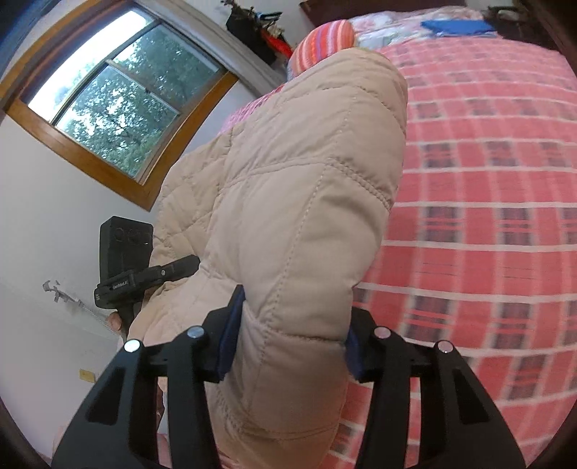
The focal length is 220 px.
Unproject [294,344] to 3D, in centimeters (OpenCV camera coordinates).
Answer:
(0.2, 4.0, 7.6)

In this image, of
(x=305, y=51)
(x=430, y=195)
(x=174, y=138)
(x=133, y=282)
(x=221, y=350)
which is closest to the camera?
(x=221, y=350)

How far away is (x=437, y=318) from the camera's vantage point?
0.526 feet

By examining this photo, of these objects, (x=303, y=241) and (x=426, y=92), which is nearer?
(x=303, y=241)

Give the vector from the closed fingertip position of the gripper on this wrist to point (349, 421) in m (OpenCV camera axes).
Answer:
(0.059, 0.151, 0.030)

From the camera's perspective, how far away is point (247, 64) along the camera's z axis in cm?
144.3

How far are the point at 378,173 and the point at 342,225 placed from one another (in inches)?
1.24

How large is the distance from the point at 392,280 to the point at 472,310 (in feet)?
0.300

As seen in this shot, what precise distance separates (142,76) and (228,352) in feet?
6.278

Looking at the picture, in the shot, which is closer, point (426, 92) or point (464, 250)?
point (464, 250)

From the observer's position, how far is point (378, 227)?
9.3 centimetres

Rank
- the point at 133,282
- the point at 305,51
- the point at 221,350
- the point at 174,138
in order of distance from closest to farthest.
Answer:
the point at 221,350 → the point at 133,282 → the point at 305,51 → the point at 174,138

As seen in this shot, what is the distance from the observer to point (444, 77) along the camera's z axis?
0.243m

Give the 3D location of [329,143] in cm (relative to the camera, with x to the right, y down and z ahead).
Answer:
(1.7, -4.1, 8.9)

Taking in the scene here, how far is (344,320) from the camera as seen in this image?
0.266ft

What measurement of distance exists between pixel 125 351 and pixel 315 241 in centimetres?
8.6

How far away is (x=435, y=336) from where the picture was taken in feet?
0.506

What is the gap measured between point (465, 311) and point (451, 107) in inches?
11.17

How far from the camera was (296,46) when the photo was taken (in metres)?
1.603

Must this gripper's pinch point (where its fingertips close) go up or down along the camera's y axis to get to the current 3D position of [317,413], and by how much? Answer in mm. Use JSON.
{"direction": "down", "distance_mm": 50}

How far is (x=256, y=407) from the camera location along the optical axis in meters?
0.075

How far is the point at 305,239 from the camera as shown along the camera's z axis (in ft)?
0.271

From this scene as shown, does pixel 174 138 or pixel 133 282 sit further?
pixel 174 138

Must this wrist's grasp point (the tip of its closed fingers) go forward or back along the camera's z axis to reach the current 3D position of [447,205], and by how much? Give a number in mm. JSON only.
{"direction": "forward", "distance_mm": 64}

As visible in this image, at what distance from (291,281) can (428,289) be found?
16.8cm

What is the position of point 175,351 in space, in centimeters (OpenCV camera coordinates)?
(-4.1, 4.1, 6.3)

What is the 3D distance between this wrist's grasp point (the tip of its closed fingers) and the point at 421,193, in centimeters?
19.5
